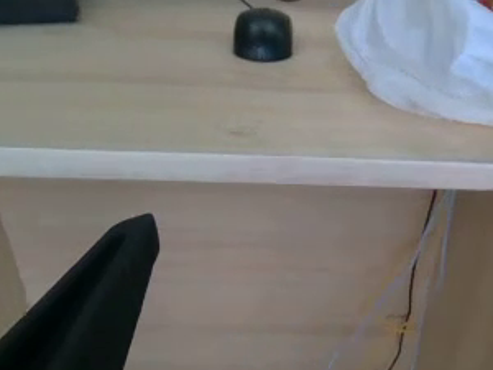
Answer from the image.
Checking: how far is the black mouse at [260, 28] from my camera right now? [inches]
~18.4 in
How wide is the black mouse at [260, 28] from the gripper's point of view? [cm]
~5.0 cm
